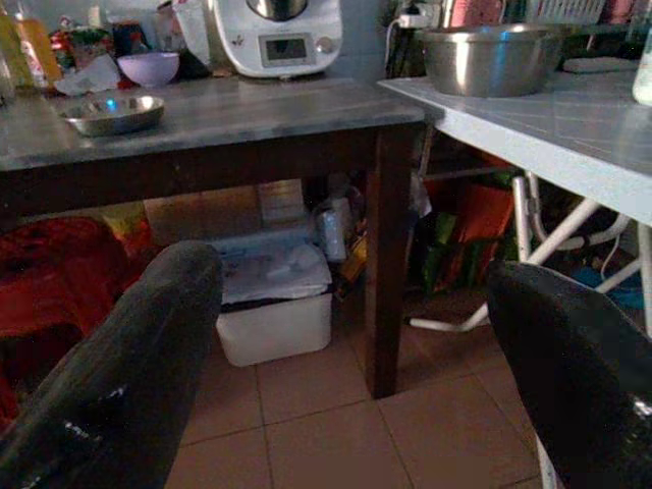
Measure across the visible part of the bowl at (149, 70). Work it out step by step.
Actual size ~ 12.3 cm
Endpoints: (121, 70), (177, 70)
Size in pixels = 177 - 121 = 56 px
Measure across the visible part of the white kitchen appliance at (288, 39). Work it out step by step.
Actual size ~ 27.0 cm
Endpoints: (221, 39), (341, 39)
Size in pixels = 341 - 221 = 120 px
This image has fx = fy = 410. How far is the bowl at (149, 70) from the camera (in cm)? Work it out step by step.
Depth = focal length * actual size / size in pixels = 410 * 12.3 / 56 = 90.1 cm
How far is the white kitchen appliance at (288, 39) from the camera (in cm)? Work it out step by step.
Depth = focal length * actual size / size in pixels = 410 * 27.0 / 120 = 92.2 cm
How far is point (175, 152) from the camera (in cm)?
60.2
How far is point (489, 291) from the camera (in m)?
0.103
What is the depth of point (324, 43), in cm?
93.7
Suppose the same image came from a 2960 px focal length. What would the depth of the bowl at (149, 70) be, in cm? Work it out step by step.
Depth = focal length * actual size / size in pixels = 2960 * 12.3 / 56 = 650.1 cm
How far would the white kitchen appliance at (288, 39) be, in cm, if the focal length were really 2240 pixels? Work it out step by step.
Depth = focal length * actual size / size in pixels = 2240 * 27.0 / 120 = 504.0 cm
